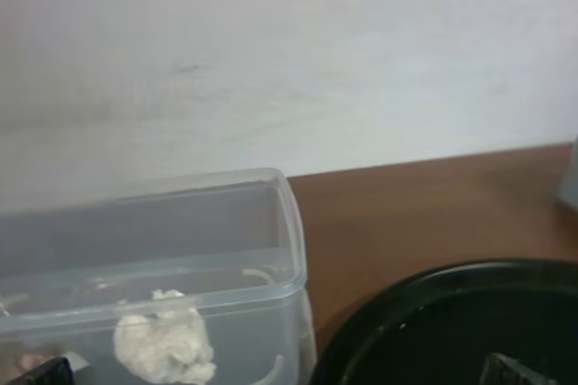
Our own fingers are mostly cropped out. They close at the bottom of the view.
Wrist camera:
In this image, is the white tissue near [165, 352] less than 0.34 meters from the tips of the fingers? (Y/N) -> Y
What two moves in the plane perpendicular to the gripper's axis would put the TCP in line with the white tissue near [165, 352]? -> left 0.073 meters / down 0.113 meters
